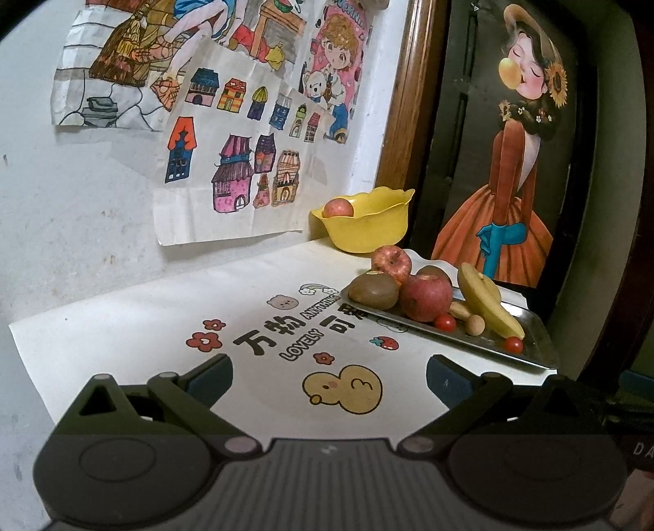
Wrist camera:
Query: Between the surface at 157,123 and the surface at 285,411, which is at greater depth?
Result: The surface at 157,123
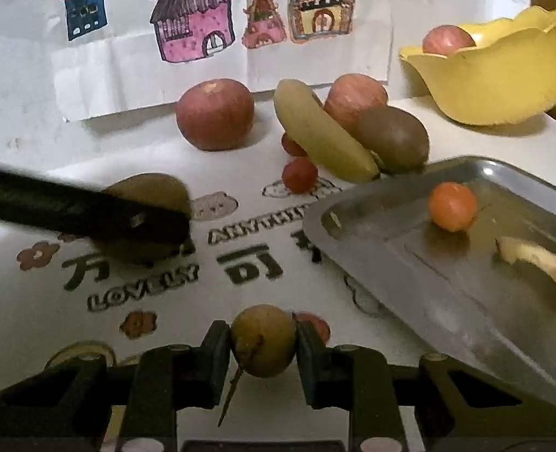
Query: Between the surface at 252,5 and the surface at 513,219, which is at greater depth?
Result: The surface at 252,5
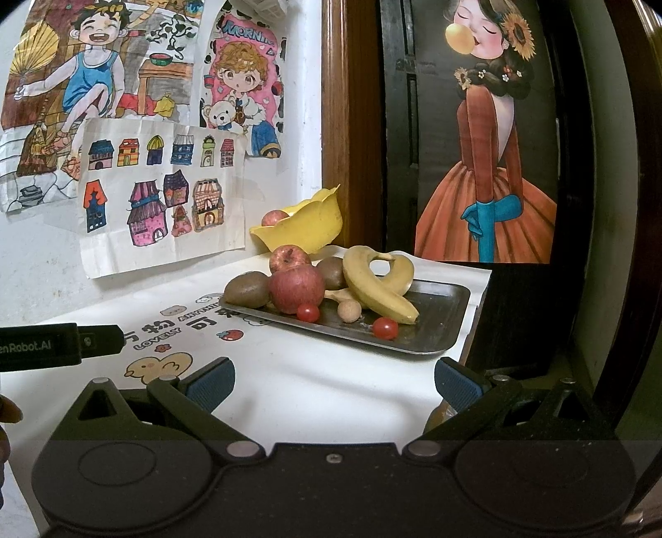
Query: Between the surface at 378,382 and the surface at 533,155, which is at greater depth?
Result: The surface at 533,155
